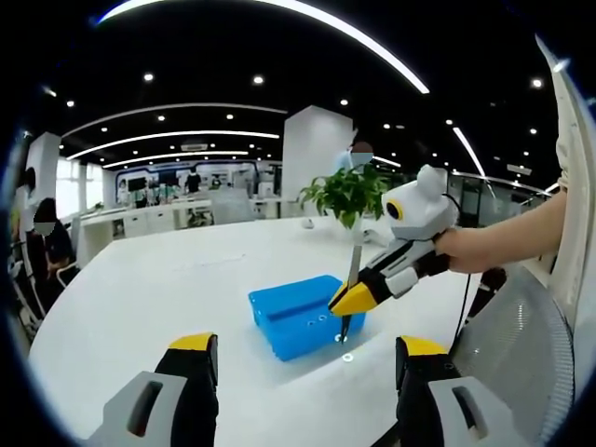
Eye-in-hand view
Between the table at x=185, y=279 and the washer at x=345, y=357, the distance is 42cm.
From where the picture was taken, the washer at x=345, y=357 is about 24cm away.
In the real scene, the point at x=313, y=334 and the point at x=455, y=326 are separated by 28cm, point to point.
